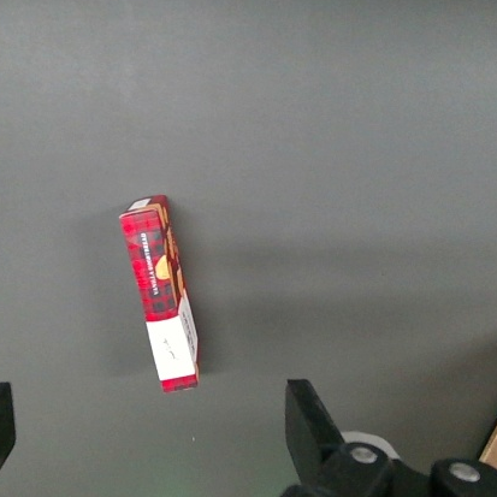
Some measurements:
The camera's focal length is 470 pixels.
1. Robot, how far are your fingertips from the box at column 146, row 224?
34 cm
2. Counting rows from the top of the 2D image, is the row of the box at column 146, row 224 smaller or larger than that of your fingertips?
smaller
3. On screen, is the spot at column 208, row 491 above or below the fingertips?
below
